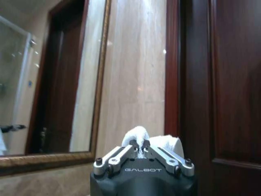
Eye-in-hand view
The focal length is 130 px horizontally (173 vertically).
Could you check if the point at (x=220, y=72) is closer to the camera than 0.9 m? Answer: yes
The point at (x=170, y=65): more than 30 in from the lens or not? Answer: no
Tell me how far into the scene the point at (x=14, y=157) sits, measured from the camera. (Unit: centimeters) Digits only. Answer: 42.5
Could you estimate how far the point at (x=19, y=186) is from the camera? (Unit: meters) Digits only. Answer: 0.436
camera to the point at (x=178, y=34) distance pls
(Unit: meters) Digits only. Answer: 0.664
